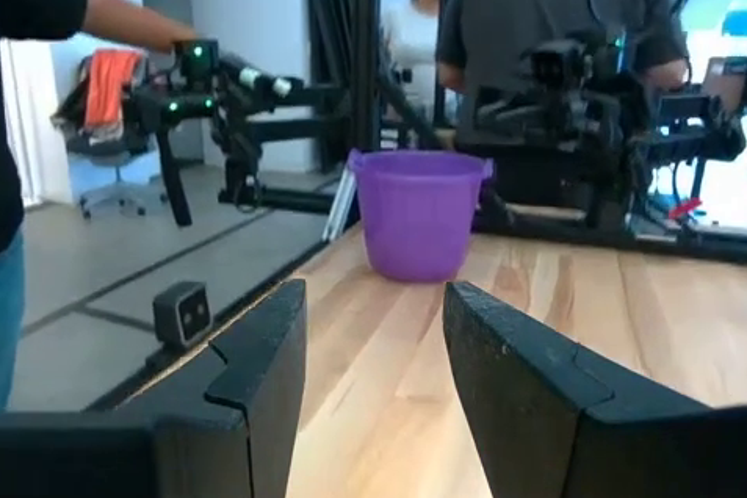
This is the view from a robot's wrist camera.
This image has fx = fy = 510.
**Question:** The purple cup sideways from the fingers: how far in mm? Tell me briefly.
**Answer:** Laterally, the purple cup lies away from the gripper tips by 66 mm right.

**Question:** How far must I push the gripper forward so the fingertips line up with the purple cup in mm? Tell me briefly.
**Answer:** Along the tool axis, the purple cup sits beyond the tool tip by 420 mm.

